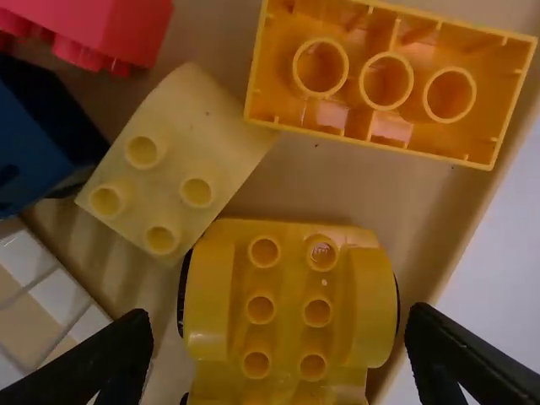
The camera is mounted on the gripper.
> Please state the horizontal and vertical adjustment that aligns the gripper's axis with the yellow wheeled block located at (287, 288).
It needs 0.2 cm right and 1.2 cm up.
> How far away from the viewer does the yellow wheeled block located at (287, 288) sit?
9.1 cm from the camera.
